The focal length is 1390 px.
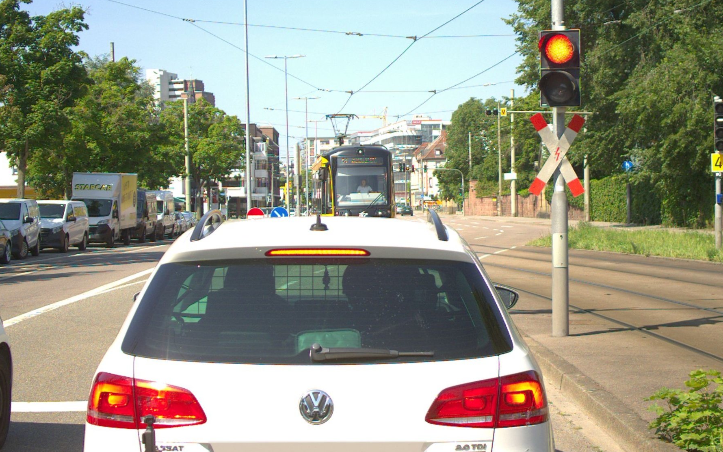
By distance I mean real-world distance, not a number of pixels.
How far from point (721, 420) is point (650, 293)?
42.7 feet

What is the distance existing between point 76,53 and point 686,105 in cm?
2437

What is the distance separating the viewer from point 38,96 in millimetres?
54561

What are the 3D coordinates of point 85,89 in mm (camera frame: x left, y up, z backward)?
(11427, 5624, -57533)

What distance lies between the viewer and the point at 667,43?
55638 mm

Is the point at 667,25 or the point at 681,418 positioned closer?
the point at 681,418

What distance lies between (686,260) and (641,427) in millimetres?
22658

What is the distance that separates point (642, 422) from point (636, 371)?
2309mm

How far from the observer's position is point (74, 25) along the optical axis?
2201 inches

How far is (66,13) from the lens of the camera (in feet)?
184

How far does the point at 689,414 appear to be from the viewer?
7.84 metres

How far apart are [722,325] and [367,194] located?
3382 centimetres

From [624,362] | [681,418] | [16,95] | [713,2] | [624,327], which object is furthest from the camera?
[713,2]

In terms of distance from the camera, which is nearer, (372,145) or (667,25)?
(372,145)

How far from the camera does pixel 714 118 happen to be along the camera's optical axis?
168 ft

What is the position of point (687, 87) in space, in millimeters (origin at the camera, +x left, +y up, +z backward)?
(-12159, 5122, -52016)

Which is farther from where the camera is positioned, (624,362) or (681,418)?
(624,362)

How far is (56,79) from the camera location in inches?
2196

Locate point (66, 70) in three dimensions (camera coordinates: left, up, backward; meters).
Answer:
(11.69, 6.11, -55.05)

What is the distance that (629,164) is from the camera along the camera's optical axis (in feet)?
197

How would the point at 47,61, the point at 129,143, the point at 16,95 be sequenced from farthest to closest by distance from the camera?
the point at 129,143 → the point at 47,61 → the point at 16,95

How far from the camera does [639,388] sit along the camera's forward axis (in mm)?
10051

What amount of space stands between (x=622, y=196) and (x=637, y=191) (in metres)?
3.60
